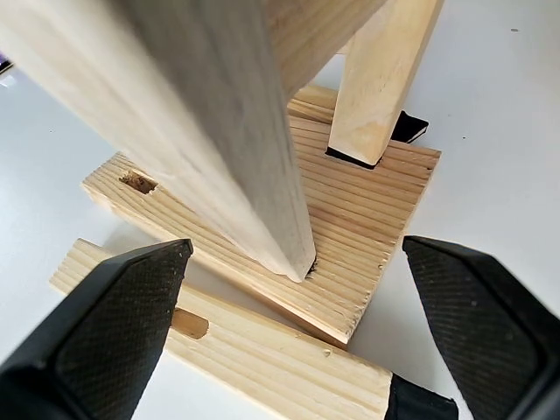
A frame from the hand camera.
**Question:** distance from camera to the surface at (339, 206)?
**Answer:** 15.5 cm.

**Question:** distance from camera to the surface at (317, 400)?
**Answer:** 11.2 cm.

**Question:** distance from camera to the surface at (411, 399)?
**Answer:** 11.3 cm.

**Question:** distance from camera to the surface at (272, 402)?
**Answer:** 11.4 cm.

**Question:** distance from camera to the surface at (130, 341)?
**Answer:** 6.4 cm.

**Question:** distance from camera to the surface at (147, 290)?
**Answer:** 7.2 cm.

